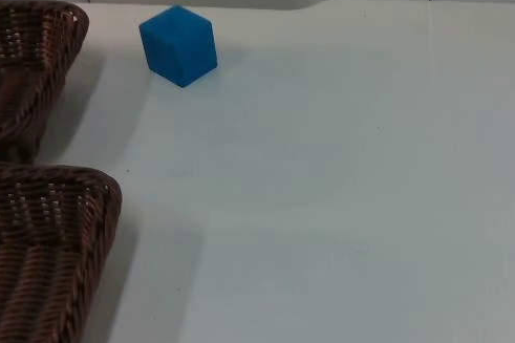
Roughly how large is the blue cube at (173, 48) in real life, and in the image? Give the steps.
Real size ≈ 7.4 cm
Opposite edges: (147, 63), (212, 28)
Apparent size = √((212 - 147)² + (63 - 28)²) = 74 px
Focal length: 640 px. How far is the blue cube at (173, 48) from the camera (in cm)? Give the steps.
Depth = focal length × real size / apparent size = 640 × 7.4 / 74 = 64.0 cm
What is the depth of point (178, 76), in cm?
61.9
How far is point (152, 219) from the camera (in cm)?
51.6
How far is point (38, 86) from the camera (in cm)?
51.7
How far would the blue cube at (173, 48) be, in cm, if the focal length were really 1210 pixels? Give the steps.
Depth = focal length × real size / apparent size = 1210 × 7.4 / 74 = 121.0 cm
